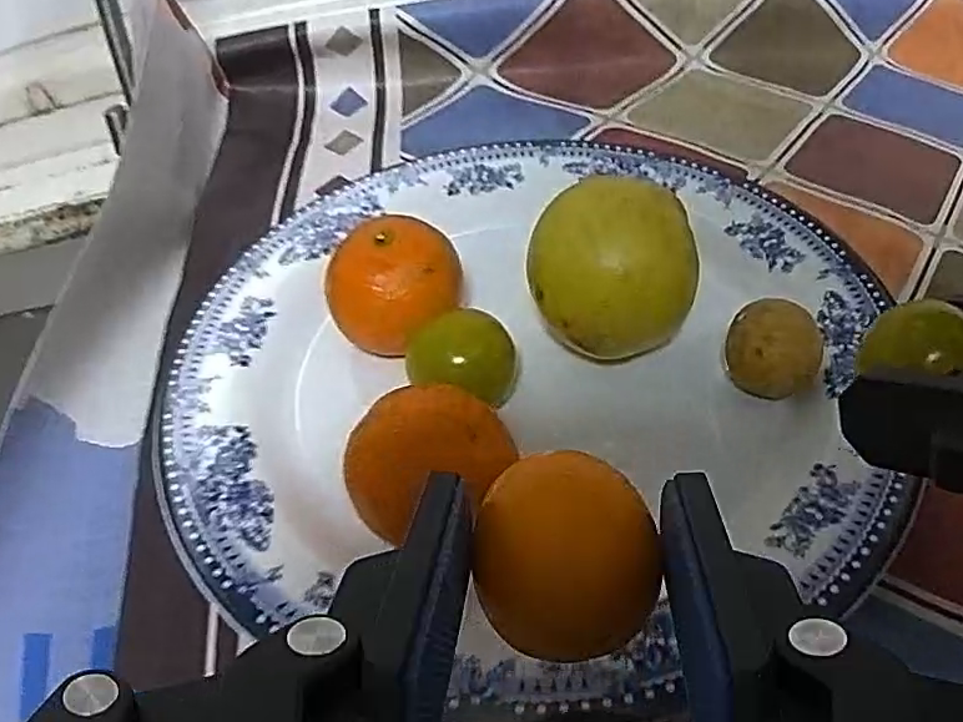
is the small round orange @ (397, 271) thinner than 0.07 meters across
yes
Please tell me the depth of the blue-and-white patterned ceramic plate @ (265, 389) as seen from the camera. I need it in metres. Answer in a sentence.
From the viewpoint of this photo, the blue-and-white patterned ceramic plate @ (265, 389) is 0.211 meters away.
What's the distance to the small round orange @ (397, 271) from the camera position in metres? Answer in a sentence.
From where the picture was taken, the small round orange @ (397, 271) is about 0.212 meters away.
